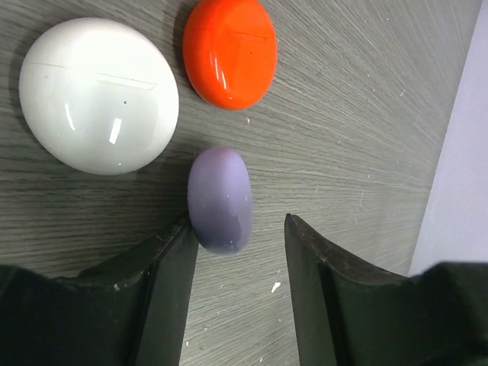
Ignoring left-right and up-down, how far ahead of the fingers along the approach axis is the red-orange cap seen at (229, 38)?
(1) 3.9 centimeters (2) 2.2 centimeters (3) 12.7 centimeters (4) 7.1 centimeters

(1) 3.9 centimeters

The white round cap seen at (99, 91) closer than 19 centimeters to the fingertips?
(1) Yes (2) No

(1) Yes

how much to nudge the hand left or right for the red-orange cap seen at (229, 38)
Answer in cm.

left: 0.4 centimeters

